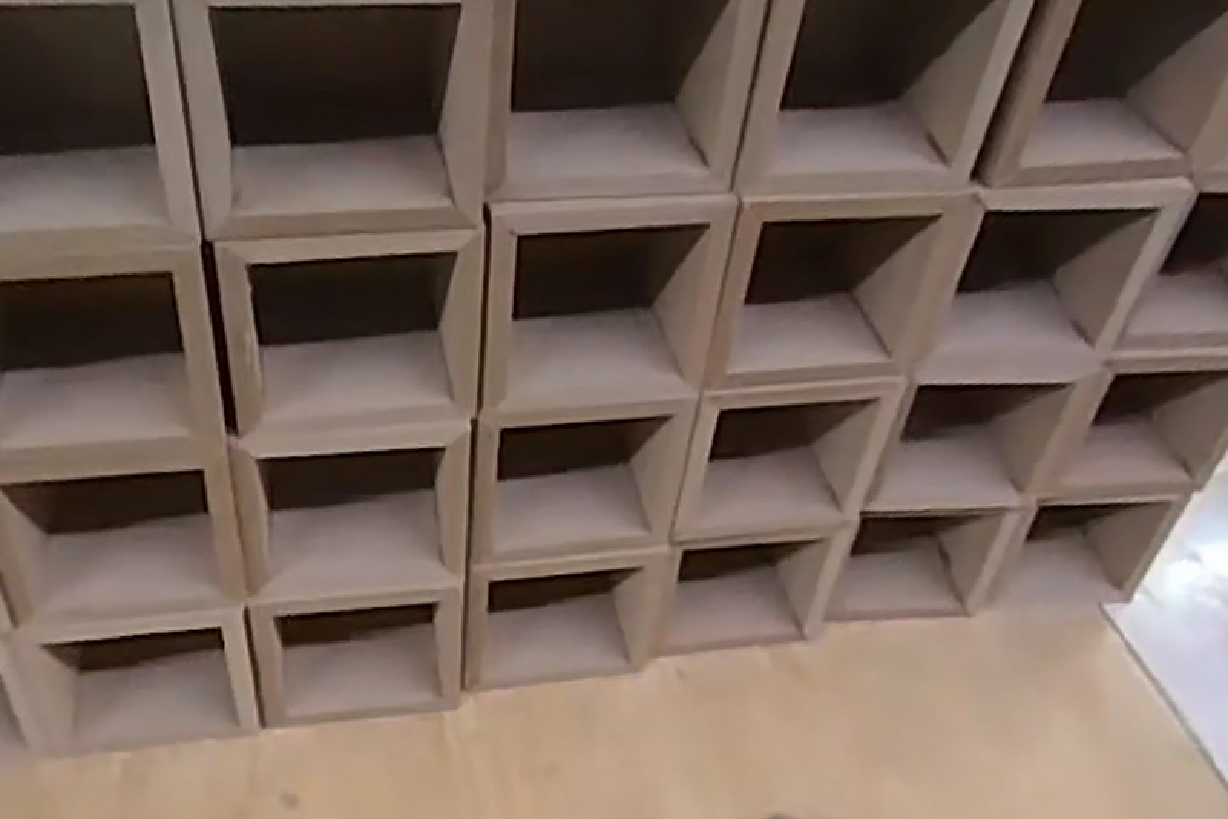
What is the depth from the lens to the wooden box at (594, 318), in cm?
30.6
